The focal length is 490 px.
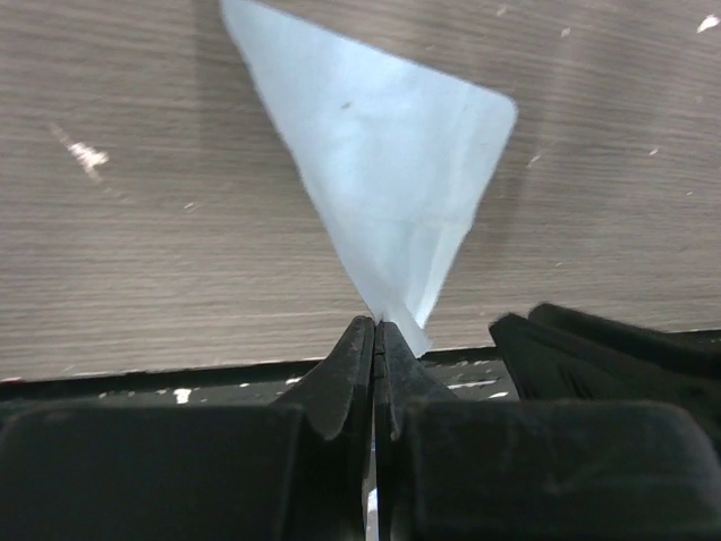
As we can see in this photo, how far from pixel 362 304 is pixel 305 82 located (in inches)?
4.34

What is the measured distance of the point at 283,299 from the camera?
0.761 ft

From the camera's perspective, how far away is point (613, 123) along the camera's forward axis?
240mm

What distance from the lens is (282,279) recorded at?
22.6 centimetres

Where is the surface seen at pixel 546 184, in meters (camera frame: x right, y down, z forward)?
(0.095, -0.044, 0.246)

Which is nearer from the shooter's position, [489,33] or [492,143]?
[489,33]

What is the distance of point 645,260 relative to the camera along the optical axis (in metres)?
0.30

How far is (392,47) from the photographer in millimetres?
189

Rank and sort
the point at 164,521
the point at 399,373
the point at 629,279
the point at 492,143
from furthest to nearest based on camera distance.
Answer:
the point at 629,279, the point at 492,143, the point at 399,373, the point at 164,521

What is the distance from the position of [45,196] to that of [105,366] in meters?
0.08

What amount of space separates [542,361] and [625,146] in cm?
13.6

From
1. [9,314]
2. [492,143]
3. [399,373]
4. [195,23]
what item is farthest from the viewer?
[492,143]

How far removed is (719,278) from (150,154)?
373 millimetres

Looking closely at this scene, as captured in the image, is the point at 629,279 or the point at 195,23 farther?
the point at 629,279

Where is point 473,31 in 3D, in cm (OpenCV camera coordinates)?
(4.6, -9.6, 19.5)

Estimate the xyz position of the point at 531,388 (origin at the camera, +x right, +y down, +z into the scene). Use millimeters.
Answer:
(69, 47, 194)

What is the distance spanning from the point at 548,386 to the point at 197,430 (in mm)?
178

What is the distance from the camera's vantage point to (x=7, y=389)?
0.21 m

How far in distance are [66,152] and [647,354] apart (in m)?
0.22

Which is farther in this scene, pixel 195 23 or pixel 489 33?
pixel 489 33

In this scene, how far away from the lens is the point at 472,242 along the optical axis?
0.25 meters

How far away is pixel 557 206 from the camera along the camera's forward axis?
25.6 centimetres

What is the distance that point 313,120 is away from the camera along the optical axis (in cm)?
19.4
